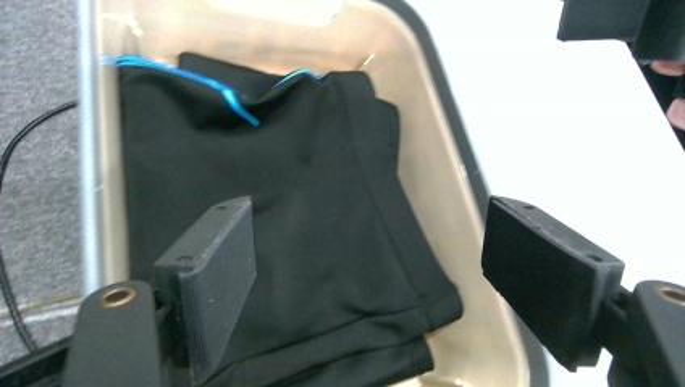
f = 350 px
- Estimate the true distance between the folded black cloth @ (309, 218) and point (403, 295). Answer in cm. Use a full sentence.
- The distance from the folded black cloth @ (309, 218) to point (403, 295) is 7.2 centimetres.
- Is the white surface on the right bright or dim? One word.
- Bright
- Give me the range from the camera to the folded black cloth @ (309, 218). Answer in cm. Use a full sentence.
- From the lens, the folded black cloth @ (309, 218) is about 21.8 centimetres away.
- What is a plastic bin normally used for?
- It is used for holding or storing things.
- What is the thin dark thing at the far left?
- It is a black cable.
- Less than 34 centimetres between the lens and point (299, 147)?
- yes
